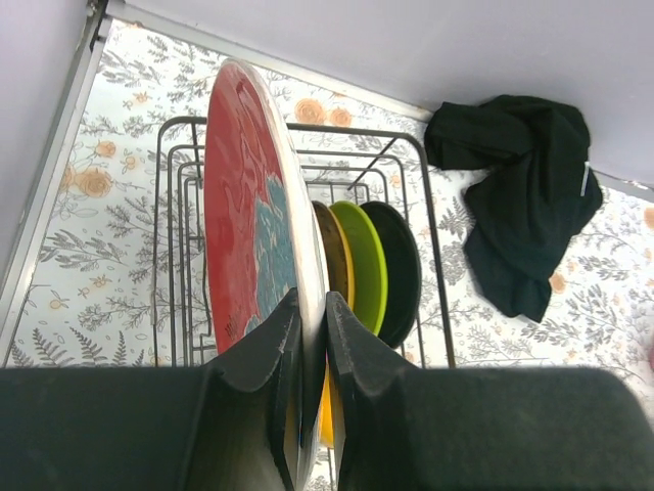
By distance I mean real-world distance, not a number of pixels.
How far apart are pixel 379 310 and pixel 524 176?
31.2cm

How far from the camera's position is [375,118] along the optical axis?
0.52 m

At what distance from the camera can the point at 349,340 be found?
0.09m

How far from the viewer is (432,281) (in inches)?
20.03

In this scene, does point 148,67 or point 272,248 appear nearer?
point 272,248

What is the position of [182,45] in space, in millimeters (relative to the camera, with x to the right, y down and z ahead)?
(-157, -233, 456)

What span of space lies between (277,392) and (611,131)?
0.68 metres

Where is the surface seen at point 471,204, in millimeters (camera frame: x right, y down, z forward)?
(204, -60, 533)

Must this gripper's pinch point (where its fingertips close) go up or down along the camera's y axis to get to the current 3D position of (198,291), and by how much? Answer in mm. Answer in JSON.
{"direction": "down", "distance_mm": 25}

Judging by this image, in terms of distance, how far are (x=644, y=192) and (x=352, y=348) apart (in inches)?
31.90

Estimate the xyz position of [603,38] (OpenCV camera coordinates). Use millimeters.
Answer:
(299, -221, 416)

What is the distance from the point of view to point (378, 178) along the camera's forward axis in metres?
0.51

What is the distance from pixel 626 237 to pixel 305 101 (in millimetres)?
558

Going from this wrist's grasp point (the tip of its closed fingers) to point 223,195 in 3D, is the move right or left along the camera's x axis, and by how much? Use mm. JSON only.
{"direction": "left", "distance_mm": 61}

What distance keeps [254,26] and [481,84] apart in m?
0.29

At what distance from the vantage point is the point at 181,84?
1.466 feet

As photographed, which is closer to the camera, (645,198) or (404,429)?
(404,429)

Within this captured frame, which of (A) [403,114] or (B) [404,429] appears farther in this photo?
(A) [403,114]

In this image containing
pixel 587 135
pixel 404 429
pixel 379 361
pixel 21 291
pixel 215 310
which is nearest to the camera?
pixel 404 429

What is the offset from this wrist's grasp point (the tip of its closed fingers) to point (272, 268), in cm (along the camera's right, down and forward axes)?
(-2.3, -0.8, 6.3)

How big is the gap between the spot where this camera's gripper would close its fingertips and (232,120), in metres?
0.12

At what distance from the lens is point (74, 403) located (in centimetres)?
3.2

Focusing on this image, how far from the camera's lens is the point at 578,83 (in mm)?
486

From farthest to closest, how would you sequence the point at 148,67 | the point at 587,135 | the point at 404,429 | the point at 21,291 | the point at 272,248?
the point at 587,135 → the point at 148,67 → the point at 21,291 → the point at 272,248 → the point at 404,429

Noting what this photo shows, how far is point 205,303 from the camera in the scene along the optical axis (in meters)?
0.42

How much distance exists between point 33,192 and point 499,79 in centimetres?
54.0

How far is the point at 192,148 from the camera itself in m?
0.43
